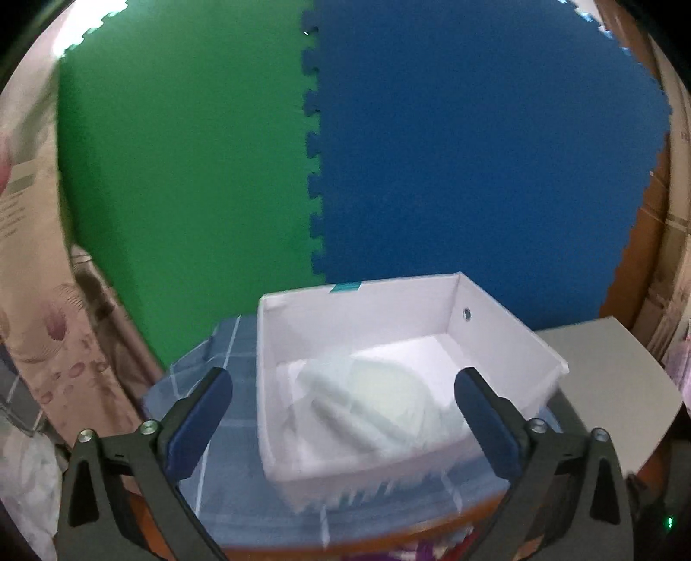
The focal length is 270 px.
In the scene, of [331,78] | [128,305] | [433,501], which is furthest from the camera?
[128,305]

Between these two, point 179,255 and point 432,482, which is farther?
point 179,255

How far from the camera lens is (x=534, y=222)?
470mm

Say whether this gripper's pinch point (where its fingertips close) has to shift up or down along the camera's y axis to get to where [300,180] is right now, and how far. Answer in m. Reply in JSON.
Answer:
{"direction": "up", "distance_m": 0.232}

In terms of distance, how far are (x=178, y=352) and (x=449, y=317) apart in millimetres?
612

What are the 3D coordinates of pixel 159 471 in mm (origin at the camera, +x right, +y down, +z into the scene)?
(-48, 46, 45)

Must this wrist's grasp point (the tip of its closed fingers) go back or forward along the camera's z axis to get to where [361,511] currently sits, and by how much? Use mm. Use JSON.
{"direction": "forward", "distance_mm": 58}

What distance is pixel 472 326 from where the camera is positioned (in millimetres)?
360

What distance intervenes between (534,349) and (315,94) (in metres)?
0.474

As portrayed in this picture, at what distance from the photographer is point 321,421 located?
0.288m

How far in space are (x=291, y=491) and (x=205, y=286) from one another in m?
0.472

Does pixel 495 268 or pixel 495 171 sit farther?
pixel 495 268

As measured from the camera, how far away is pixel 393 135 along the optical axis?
0.383 metres

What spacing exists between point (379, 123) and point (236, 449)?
1.664ft

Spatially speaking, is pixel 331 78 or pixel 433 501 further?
pixel 331 78

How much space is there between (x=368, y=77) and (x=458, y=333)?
44.0 centimetres

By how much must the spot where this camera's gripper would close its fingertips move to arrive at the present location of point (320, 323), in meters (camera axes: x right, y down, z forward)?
(-0.031, 0.005, 0.223)

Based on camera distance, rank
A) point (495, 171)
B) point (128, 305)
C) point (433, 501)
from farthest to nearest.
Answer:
point (128, 305), point (495, 171), point (433, 501)

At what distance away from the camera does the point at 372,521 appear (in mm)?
177

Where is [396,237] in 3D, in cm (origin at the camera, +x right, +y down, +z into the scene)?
(10.0, -10.7, 48.9)

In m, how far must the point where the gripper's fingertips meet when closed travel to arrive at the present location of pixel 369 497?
0.174

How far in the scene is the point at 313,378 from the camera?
34.1cm

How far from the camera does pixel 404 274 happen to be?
1.731 feet

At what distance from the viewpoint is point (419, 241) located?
1.619 feet

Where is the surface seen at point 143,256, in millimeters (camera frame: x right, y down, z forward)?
(-452, -83, 470)

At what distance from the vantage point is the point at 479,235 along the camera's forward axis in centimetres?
48.9

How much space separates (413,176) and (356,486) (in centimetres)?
45.6
